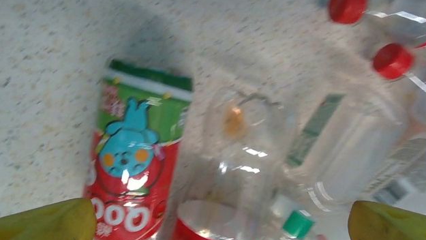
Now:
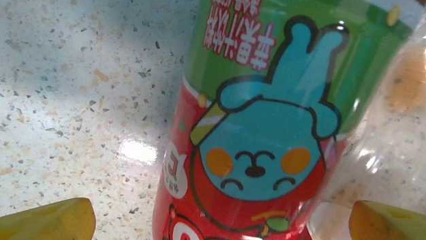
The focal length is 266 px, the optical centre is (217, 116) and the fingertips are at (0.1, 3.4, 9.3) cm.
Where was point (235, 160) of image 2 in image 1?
[114, 157]
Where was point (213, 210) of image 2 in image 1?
[107, 185]
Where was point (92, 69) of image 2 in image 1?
[43, 125]
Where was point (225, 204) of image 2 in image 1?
[112, 181]
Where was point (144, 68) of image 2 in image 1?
[77, 123]
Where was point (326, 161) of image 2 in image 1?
[158, 156]
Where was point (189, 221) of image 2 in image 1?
[97, 196]
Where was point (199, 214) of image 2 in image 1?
[101, 190]
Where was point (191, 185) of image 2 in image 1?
[97, 175]
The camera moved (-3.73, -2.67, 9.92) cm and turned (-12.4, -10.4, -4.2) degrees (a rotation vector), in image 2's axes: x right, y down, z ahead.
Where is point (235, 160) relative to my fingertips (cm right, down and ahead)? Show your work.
Same point in image 1: (114, 157)
Lens distortion: small
Without the rotation = (114, 157) rotated by (12.4, 10.4, 4.2) degrees = (167, 93)
Disparity in x = 167 - 235 = -68 px
Pixels from centre = 167 - 217 = -50 px
Depth = (focal length · move right - pixels from centre · move ahead) / disparity = (266 · (-3.73) - (-50) · 9.92) / (-68) = (-992.18 - (-496)) / (-68) = -496.18 / (-68) = 7.3 cm
Right of the camera = (x - centre x) · depth / focal length = (235 - 217) · 7.3 / 266 = 0.5 cm
Down from the camera = (y - centre y) · depth / focal length = (160 - 116) · 7.3 / 266 = 1.2 cm
From the fingertips = (right, down, depth) - fingertips = (0.5, 1.2, 7.3) - (0.1, 3.4, 9.3) = (0.4, -2.2, -2.0) cm
Would closing now pinch that exact spot? no
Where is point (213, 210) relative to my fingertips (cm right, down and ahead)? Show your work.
Same point in image 1: (107, 185)
Lens distortion: small
Without the rotation = (107, 185) rotated by (12.4, 10.4, 4.2) degrees = (160, 118)
Disparity in y = 118 - 210 = -92 px
Pixels from centre = 118 - 116 = 2 px
Depth = (focal length · move down - pixels from centre · move ahead) / disparity = (266 · (-2.67) - 2 · 9.92) / (-92) = (-710.22 - 19.84) / (-92) = -730.06 / (-92) = 7.9 cm
Right of the camera = (x - centre x) · depth / focal length = (213 - 217) · 7.9 / 266 = -0.1 cm
Down from the camera = (y - centre y) · depth / focal length = (210 - 116) · 7.9 / 266 = 2.8 cm
From the fingertips = (right, down, depth) - fingertips = (-0.1, 2.8, 7.9) - (0.1, 3.4, 9.3) = (-0.2, -0.6, -1.4) cm
Would closing now pinch that exact spot? maybe
